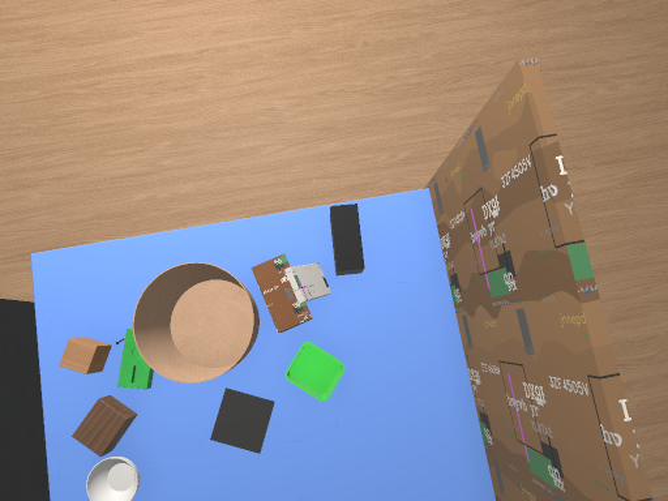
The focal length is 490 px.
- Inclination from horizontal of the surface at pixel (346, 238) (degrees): 0
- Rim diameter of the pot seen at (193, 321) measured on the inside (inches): 7.2
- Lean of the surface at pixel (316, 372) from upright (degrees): 90
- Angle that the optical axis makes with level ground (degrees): 80
